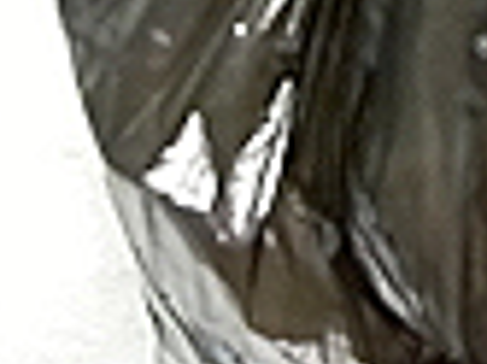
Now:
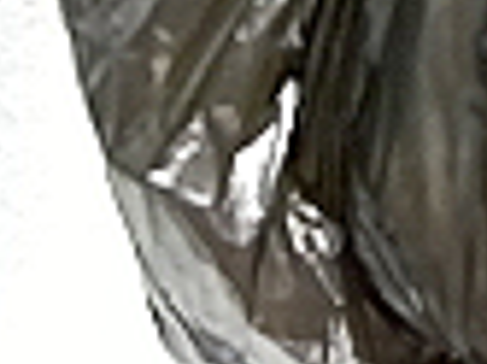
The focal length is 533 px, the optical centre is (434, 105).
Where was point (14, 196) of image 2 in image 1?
out of view
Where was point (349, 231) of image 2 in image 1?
moved
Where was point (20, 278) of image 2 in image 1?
out of view
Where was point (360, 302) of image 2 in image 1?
moved
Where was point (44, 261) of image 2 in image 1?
out of view
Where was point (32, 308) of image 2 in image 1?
out of view
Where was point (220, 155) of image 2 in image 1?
moved
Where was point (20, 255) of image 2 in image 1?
out of view
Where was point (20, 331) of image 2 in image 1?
out of view
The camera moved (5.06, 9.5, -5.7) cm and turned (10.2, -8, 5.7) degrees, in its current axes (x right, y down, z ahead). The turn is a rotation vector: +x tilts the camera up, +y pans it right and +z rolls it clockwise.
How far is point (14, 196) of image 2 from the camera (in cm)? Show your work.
In image 1: out of view, so can't triangulate
Estimated depth ≈ 62.0 cm
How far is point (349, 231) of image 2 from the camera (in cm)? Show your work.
In image 1: it moved, so can't triangulate
Estimated depth ≈ 13.6 cm
